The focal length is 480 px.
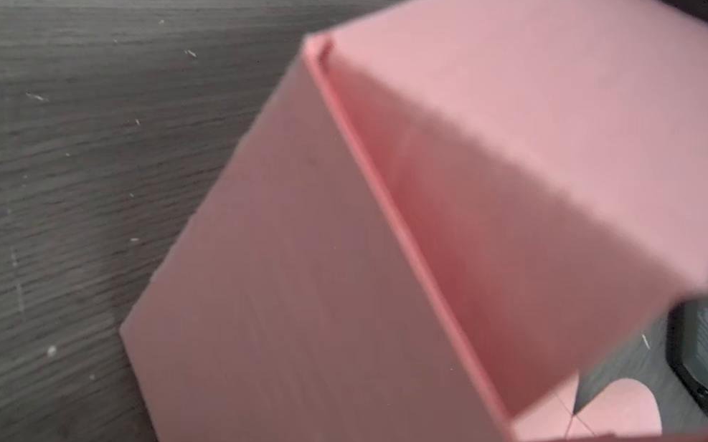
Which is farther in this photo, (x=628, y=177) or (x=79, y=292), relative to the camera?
(x=79, y=292)

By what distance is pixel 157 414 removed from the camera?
0.114m

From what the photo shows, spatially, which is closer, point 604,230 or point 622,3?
point 604,230

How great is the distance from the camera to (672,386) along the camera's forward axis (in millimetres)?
326

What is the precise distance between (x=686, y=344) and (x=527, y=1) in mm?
335

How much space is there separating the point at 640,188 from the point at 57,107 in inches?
5.69

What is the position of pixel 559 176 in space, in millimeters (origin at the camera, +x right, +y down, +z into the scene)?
(18, -4, 49)

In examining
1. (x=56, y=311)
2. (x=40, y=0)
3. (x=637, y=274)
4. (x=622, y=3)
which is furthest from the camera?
(x=40, y=0)

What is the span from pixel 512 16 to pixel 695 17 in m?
0.043

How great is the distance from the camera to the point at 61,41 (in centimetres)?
14.1

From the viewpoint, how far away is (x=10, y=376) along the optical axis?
10.1 centimetres

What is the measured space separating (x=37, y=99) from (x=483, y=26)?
0.127m

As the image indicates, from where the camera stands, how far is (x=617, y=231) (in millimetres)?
46

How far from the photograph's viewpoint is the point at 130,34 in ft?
0.525

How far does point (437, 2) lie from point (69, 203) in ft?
0.360

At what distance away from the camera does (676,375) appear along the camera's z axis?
33.6 centimetres

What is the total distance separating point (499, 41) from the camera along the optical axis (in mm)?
66

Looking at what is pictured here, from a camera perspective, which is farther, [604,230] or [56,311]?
[56,311]

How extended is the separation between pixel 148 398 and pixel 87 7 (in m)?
0.123

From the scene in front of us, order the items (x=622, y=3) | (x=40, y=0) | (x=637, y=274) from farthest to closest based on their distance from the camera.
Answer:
(x=40, y=0)
(x=622, y=3)
(x=637, y=274)

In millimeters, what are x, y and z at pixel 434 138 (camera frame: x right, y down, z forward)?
(7, -8, 51)

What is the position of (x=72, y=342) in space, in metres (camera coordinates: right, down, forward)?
(-0.072, 0.029, 0.113)

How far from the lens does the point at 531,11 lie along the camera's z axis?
76 mm
